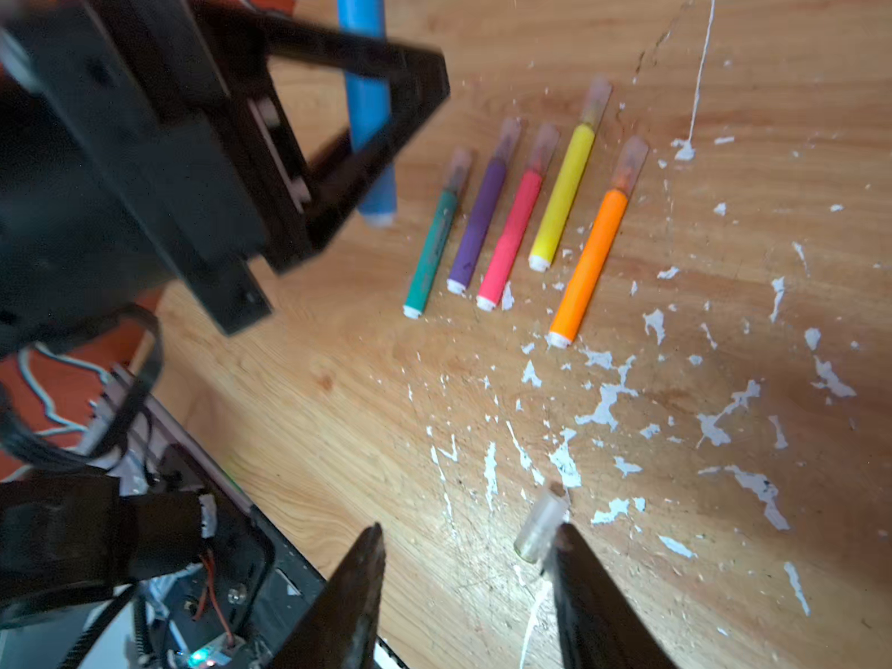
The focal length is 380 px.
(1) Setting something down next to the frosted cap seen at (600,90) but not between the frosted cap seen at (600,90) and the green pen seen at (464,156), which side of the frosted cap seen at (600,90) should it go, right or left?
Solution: right
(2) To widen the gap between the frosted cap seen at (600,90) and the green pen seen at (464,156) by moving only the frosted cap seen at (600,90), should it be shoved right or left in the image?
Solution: right
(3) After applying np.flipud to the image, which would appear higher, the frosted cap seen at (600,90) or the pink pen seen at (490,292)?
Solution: the pink pen
